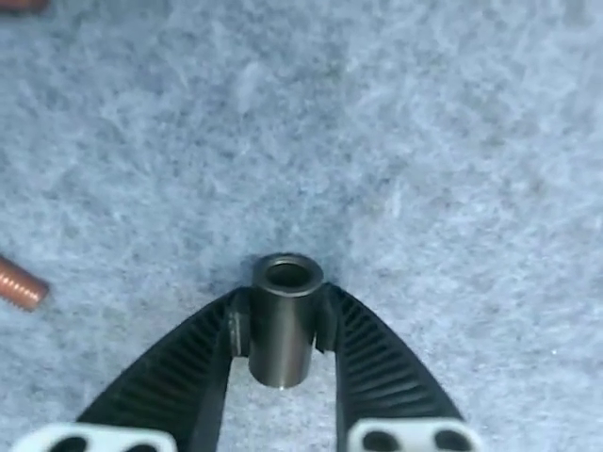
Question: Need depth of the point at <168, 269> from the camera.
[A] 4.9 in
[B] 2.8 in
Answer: [A]

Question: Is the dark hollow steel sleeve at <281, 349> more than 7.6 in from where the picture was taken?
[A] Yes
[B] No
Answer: [B]

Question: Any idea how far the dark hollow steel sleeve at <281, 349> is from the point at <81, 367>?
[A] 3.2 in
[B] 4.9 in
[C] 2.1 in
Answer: [A]

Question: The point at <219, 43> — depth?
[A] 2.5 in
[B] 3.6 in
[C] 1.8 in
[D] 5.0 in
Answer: [B]

